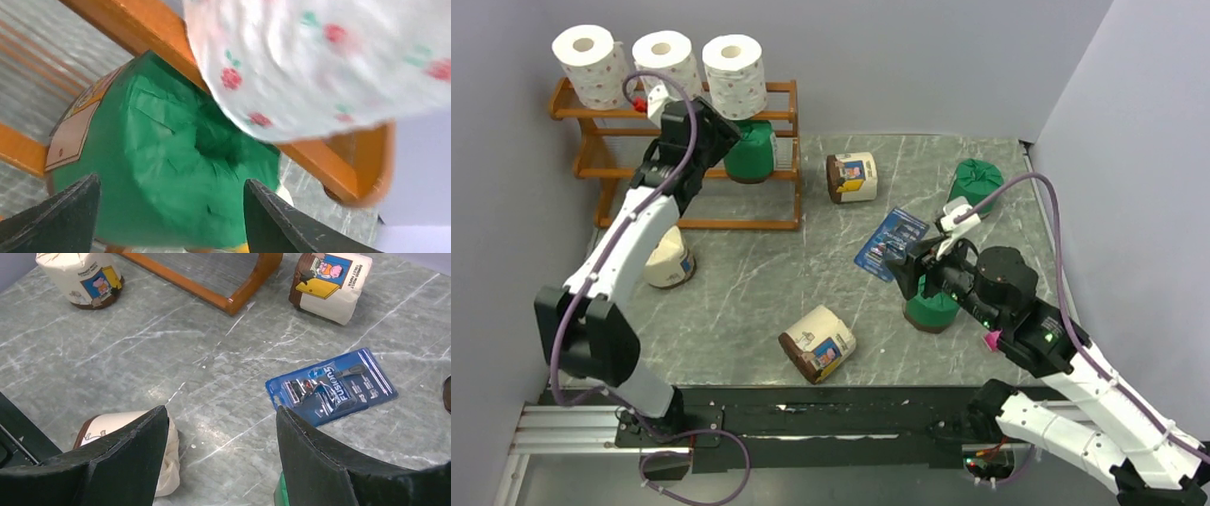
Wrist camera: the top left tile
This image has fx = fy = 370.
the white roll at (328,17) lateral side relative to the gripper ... Right
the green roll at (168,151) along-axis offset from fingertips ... 2.4 cm
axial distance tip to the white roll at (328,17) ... 2.1 cm
